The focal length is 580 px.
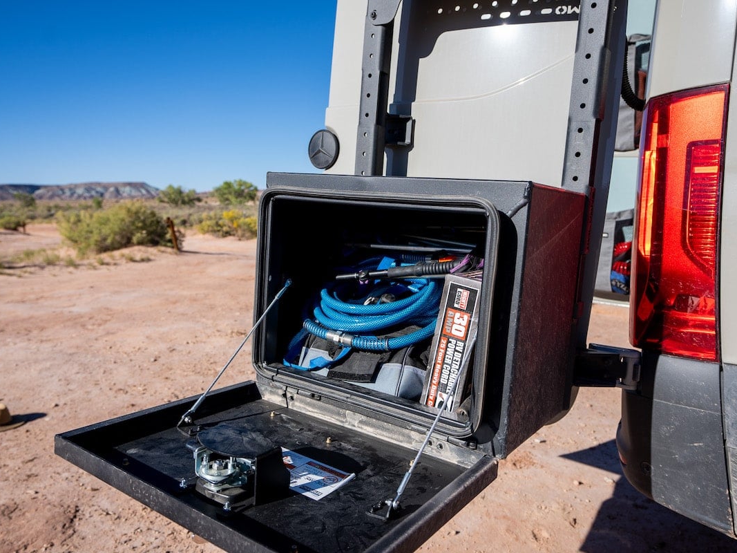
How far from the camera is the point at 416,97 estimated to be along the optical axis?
7.94ft

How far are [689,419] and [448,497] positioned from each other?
66cm

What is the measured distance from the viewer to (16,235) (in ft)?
84.4

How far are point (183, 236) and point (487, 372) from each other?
60.0ft

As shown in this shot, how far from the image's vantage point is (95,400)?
4.72 m

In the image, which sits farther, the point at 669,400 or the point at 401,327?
the point at 401,327

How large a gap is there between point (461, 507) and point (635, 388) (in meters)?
0.62

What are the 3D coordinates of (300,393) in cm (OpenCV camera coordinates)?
(-27, 47, 233)

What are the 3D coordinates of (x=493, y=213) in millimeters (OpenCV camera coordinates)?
(349, -176, 1631)

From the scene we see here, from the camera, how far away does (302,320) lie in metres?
2.61

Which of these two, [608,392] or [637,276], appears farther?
[608,392]

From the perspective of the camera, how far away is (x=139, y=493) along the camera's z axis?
1.58 meters

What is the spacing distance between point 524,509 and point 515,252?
1984 mm

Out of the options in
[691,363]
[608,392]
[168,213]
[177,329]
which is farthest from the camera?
[168,213]

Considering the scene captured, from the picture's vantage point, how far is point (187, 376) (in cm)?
535

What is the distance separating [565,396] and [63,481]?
288cm

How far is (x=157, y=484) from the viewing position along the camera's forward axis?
167 centimetres

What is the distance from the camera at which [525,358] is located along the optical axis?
68.2 inches

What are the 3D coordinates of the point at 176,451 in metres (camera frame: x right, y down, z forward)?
(-0.64, 0.58, 1.94)

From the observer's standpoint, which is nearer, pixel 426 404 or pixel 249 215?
pixel 426 404

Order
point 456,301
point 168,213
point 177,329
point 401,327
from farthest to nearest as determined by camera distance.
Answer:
point 168,213 > point 177,329 > point 401,327 > point 456,301

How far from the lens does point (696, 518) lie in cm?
152

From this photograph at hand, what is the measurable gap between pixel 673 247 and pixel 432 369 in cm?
88
